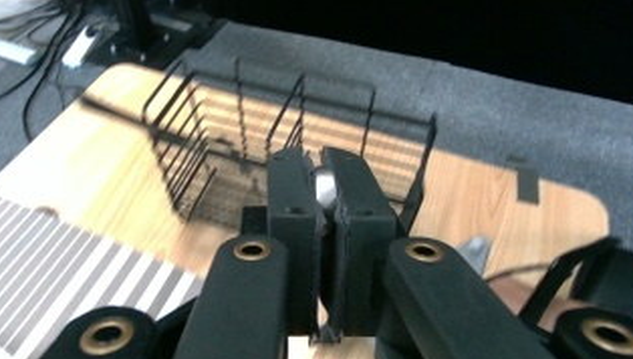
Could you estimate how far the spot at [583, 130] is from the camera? Maybe 1.48 m.
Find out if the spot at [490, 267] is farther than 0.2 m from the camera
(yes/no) yes
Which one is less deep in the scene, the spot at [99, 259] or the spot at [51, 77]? The spot at [99, 259] is nearer the lens.
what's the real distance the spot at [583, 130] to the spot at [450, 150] approx 0.45 m
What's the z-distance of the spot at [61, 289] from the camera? 0.37 m.
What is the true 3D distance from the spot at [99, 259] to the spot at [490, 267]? I get 0.36 m.
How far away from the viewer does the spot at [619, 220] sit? Roughly 1.27 m from the viewpoint.
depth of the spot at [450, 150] Somewhere near 1.40 m.
